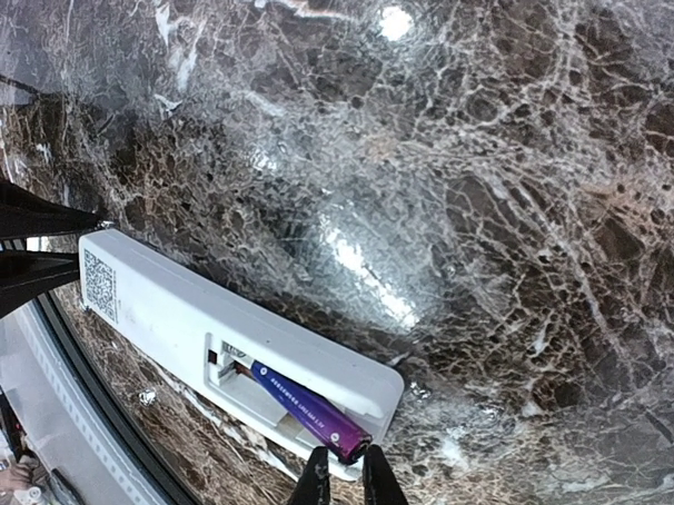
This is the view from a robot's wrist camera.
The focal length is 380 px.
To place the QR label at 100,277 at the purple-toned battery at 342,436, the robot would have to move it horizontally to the right in the image.
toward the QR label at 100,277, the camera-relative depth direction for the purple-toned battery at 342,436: farther
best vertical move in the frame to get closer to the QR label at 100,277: up
